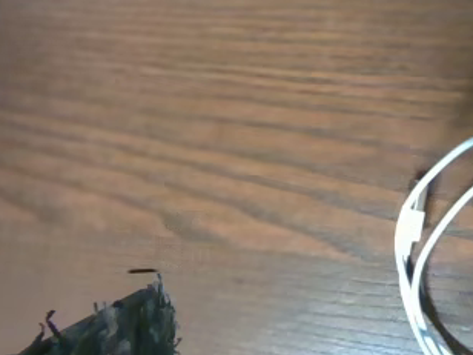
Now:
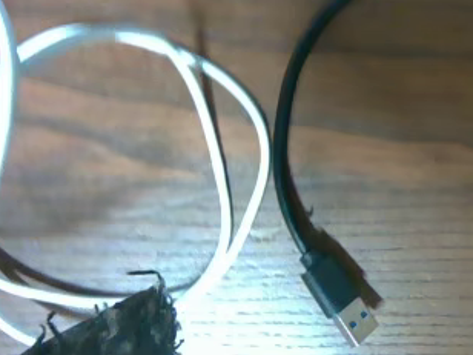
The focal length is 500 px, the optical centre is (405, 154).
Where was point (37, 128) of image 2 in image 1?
[465, 239]
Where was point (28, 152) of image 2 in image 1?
[458, 257]
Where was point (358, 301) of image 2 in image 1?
out of view
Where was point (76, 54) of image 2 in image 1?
out of view
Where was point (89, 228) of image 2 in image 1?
out of view
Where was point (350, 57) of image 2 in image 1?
out of view
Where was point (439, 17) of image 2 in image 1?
out of view
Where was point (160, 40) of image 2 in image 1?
out of view
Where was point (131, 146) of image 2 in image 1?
out of view
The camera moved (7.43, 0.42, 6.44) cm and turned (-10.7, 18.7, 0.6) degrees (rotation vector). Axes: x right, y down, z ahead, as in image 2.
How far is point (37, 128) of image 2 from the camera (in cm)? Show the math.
Same point in image 1: (465, 239)
Lens distortion: too large to triangulate
Estimated depth ≈ 16.3 cm
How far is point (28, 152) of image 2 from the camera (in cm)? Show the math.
Same point in image 1: (458, 257)
Lens distortion: too large to triangulate
Estimated depth ≈ 16.3 cm
